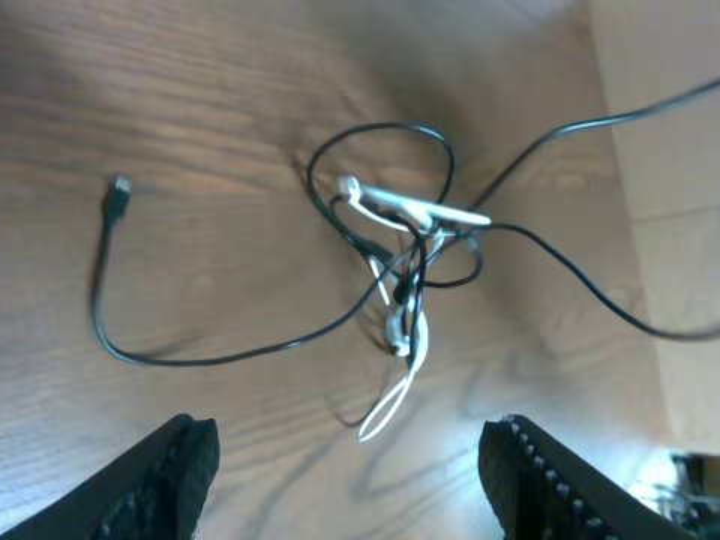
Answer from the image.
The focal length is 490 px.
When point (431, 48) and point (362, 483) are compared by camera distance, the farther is point (431, 48).
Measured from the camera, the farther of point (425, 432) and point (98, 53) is point (425, 432).
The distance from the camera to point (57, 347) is 9.4 inches.
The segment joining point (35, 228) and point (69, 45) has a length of 4.1 inches.
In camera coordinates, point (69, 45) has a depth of 10.3 inches.
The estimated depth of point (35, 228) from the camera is 9.4 inches.
